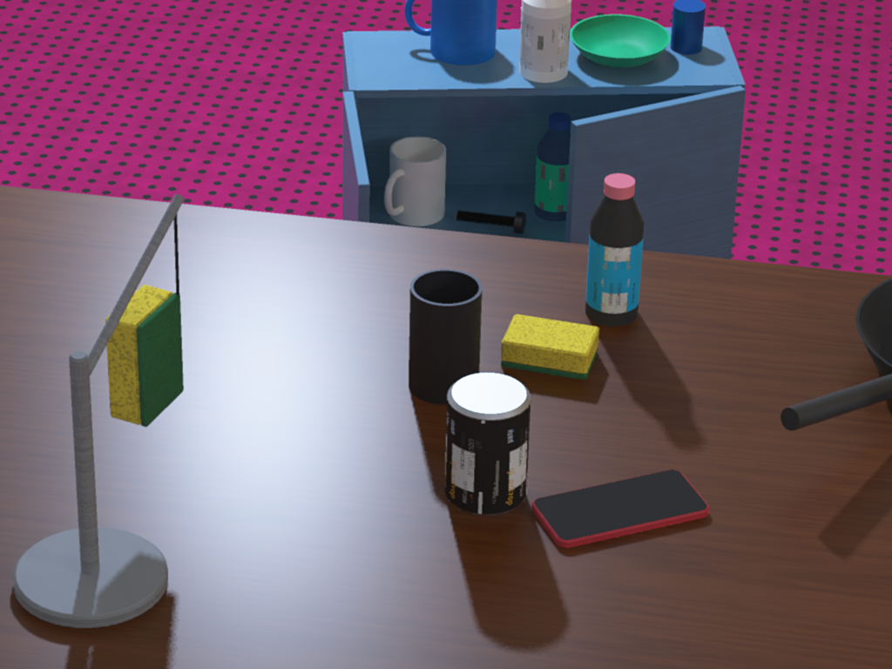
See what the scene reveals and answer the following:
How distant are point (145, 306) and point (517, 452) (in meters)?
0.354

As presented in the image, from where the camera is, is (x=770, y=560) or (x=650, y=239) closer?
(x=770, y=560)

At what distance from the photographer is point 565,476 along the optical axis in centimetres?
256.7

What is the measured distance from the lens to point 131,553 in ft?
7.960

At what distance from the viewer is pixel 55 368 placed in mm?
2702

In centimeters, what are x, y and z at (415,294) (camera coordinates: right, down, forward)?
(-2.9, -3.7, 262.2)

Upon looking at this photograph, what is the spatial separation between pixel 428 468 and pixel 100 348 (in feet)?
1.272

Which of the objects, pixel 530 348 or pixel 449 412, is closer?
pixel 449 412

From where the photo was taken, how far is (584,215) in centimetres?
368.5

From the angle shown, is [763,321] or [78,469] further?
[763,321]

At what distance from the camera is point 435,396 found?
266.0 centimetres

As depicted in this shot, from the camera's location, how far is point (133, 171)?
16.423 feet

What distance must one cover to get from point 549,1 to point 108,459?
128.9 cm

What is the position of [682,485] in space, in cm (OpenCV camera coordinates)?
(21.5, 13.7, 254.3)

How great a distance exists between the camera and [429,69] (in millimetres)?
3734

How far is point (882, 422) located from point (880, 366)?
6.1cm

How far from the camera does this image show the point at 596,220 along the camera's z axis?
2748 mm
